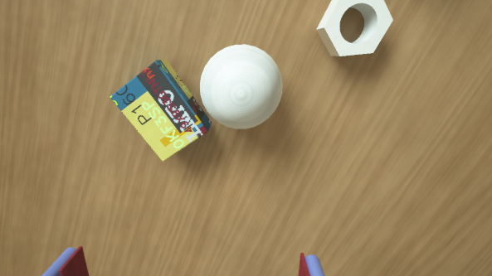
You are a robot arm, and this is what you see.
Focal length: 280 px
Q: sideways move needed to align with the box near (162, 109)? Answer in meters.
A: left: 0.035 meters
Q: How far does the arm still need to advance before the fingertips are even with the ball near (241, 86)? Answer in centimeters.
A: around 6.7 centimeters
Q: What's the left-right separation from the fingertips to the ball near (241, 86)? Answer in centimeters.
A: right: 2.2 centimeters
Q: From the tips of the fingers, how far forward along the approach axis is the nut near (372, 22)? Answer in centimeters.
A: around 11.2 centimeters
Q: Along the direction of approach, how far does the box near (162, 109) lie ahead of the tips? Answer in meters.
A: around 0.092 meters
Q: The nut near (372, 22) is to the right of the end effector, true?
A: yes
